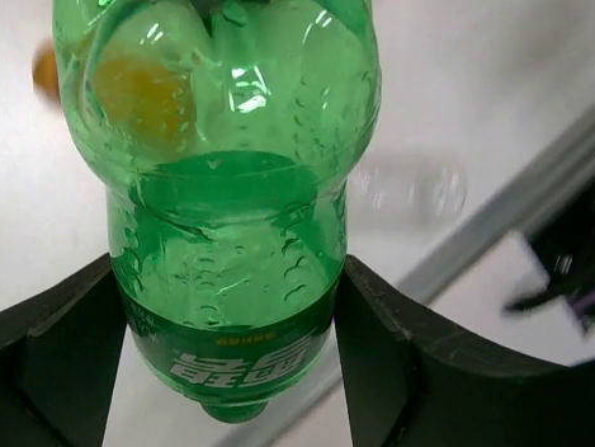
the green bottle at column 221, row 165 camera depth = 9 cm
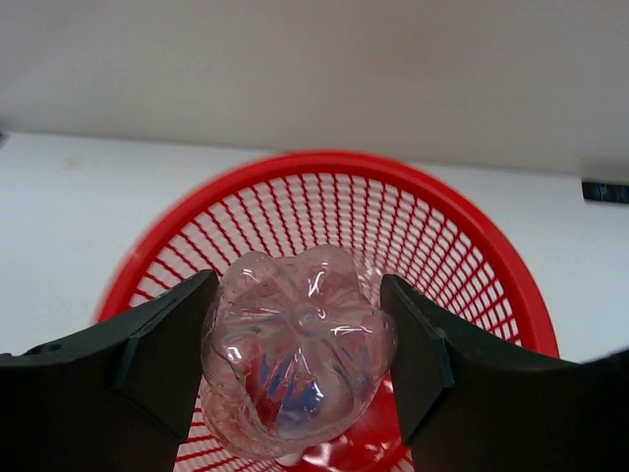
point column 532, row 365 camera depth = 6 cm
